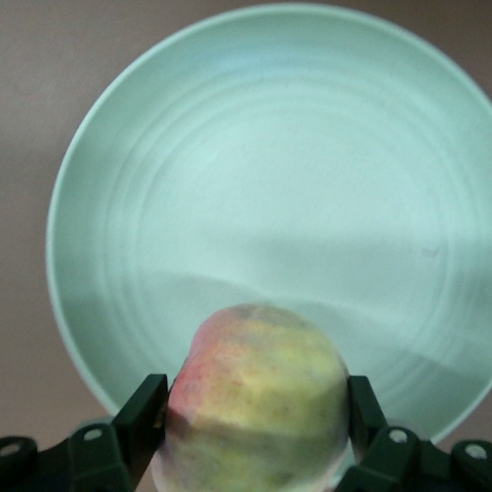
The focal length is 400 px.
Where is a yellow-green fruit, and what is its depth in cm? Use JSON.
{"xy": [257, 417], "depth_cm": 11.6}
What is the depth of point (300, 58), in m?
0.18
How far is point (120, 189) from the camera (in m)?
0.19
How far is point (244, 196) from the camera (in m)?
0.20
